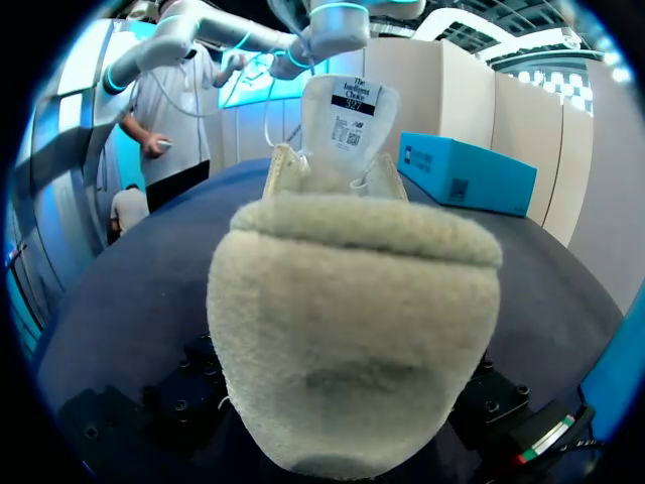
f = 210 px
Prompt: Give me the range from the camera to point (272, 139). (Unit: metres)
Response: Approximately 1.733 metres

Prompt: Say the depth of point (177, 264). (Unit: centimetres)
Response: Approximately 20.0 centimetres

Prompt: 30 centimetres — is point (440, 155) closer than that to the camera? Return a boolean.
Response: False

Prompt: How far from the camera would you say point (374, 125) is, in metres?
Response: Approximately 0.129 metres

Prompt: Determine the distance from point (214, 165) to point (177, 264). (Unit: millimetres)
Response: Approximately 2059 millimetres

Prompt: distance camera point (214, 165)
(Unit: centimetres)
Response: Approximately 176.3 centimetres

